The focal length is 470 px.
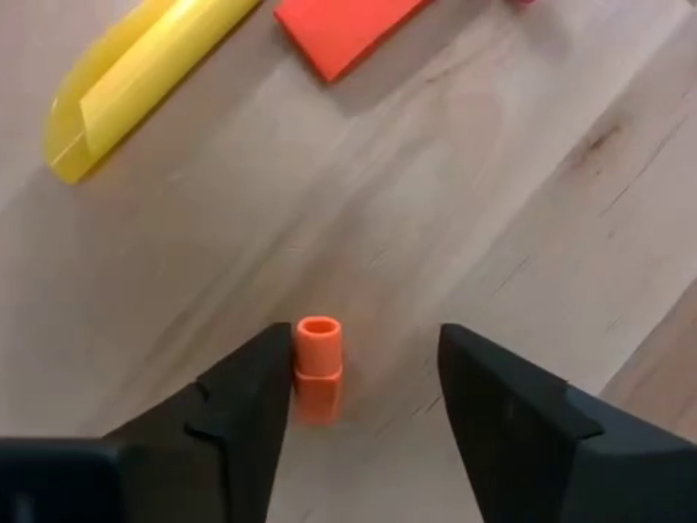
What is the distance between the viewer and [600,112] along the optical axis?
106 mm

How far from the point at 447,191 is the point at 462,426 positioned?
0.159ft

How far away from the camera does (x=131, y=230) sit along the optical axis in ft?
0.316

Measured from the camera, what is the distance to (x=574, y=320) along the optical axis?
10.5 centimetres

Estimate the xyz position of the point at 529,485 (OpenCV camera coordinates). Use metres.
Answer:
(0.026, 0.032, 0.068)

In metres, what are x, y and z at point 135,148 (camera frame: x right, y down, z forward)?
(-0.045, -0.024, 0.097)

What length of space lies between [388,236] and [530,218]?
0.104 feet

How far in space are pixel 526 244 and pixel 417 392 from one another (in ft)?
0.131

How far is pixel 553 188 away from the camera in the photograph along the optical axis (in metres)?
0.105

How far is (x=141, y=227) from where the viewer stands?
0.317 ft

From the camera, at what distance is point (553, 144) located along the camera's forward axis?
105 millimetres

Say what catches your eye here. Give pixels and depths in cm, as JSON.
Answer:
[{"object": "small orange cylinder", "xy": [318, 363], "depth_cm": 9.5}, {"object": "yellow marker", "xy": [138, 71], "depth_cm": 9.3}]

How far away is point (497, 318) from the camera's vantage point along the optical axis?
103 mm

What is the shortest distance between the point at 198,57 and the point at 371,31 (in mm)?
37

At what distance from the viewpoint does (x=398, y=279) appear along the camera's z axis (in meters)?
0.101
